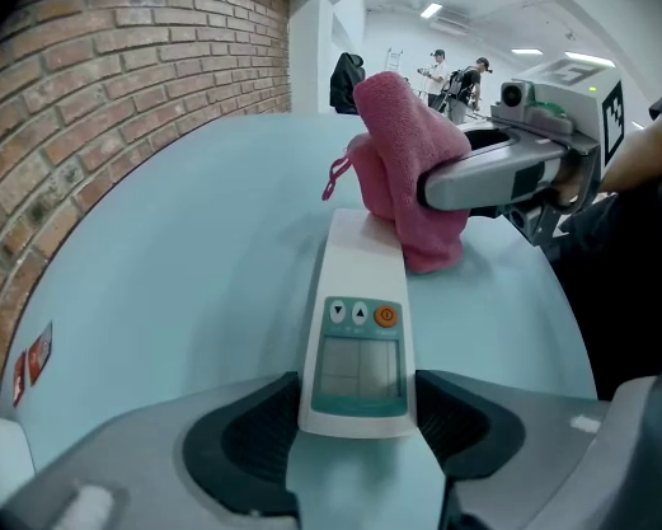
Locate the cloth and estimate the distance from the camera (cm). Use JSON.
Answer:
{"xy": [404, 169], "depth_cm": 9.4}

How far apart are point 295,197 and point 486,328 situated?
8.60 inches

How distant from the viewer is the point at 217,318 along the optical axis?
12.1 cm

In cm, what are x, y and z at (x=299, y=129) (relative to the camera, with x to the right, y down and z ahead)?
(-7.8, -30.8, 39.3)

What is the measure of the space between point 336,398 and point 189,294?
13.0cm

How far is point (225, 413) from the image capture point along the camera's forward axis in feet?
0.162

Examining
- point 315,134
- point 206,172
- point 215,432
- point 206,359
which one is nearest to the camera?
point 215,432

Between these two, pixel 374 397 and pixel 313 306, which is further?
pixel 313 306

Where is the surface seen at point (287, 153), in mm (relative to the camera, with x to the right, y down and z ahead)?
(-73, -182, 293)

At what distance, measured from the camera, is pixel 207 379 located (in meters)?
0.096

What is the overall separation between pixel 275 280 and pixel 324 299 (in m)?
0.049

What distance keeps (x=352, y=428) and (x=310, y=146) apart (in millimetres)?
372

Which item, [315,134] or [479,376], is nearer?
[479,376]

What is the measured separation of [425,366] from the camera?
98 millimetres

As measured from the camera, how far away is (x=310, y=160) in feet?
0.890

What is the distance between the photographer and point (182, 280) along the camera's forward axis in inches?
5.55

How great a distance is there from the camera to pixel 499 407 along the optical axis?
0.123 ft

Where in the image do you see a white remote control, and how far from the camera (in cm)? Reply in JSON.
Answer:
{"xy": [358, 329], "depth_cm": 9.7}

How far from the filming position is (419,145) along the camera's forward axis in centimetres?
8.8
